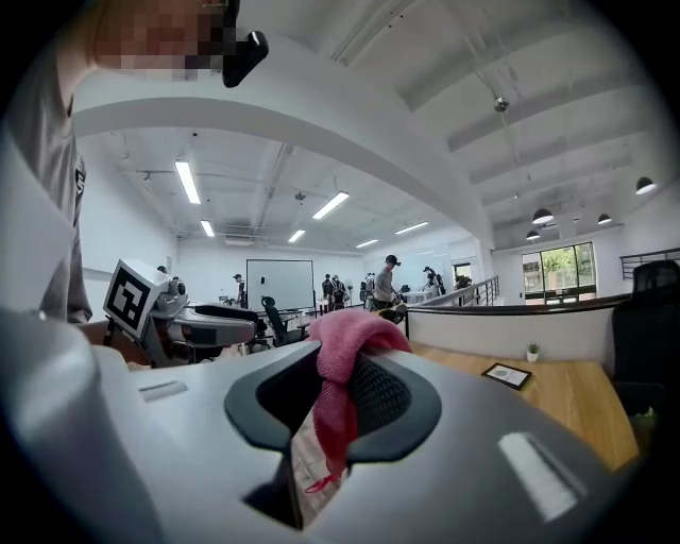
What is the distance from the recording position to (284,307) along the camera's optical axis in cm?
267.8

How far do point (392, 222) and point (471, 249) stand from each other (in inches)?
117.91

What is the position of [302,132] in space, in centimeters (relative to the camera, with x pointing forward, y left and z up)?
(81.3, 23.2, 83.3)

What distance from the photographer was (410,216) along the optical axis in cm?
546.2

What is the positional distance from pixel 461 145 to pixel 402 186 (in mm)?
2435

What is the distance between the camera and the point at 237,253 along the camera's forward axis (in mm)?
5235

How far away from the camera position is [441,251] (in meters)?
5.145

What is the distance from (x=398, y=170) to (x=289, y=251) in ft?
17.023

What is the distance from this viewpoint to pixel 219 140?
5.693ft

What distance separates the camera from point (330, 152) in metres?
1.008

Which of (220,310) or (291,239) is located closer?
(220,310)

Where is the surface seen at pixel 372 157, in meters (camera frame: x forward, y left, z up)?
(1.080, -0.250, 0.832)

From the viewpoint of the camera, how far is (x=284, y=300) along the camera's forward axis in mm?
2704

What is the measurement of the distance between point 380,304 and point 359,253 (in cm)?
437.8

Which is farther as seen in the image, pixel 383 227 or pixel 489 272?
pixel 383 227

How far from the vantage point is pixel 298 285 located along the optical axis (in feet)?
9.408

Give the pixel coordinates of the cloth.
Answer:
[341, 345]

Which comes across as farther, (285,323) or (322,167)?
(322,167)
